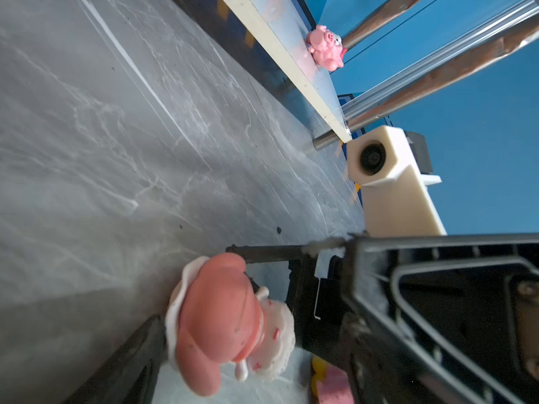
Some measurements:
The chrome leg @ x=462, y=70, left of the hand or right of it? Easy: right.
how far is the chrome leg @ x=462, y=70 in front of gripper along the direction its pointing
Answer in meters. 0.307 meters from the fingertips.
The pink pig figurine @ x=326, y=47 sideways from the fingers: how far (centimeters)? Around 11.5 centimeters right.
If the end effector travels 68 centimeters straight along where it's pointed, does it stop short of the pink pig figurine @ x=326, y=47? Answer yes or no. no
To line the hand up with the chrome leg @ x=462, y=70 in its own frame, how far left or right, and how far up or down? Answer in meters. You'd move 0.311 meters right and 0.095 meters up.
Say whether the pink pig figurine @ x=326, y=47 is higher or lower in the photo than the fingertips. In the photo, the pink pig figurine @ x=326, y=47 appears higher than the fingertips.
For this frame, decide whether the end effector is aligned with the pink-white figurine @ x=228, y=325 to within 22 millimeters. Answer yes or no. yes
